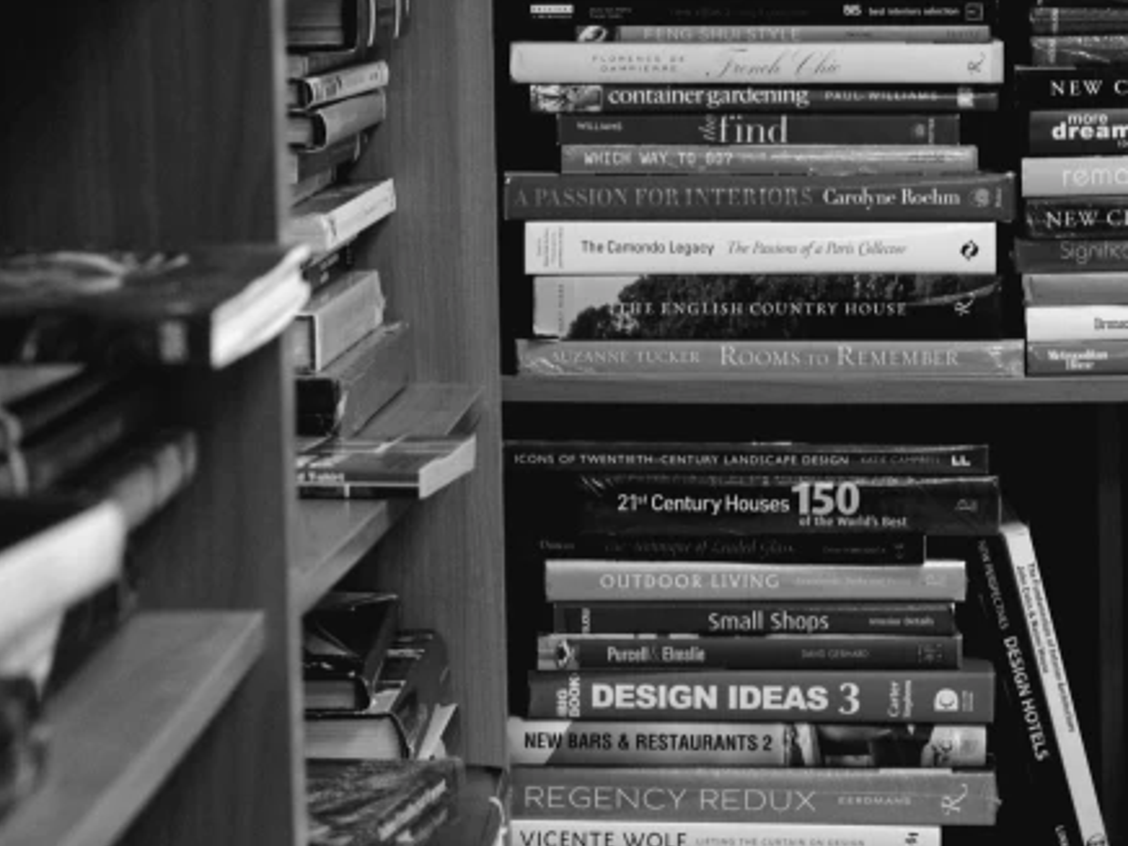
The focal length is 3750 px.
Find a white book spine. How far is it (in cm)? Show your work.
Pixel: (759, 63)
Endpoints: (510, 63), (1002, 68)
Apparent size = √((1002 - 510)² + (68 - 63)²) = 492 px
Real size ≈ 29.3 cm
Depth = focal length · real size / apparent size = 3750 · 29.3 / 492 = 223.3 cm
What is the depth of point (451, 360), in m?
2.224
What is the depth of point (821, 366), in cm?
223.6
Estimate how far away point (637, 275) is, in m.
2.246
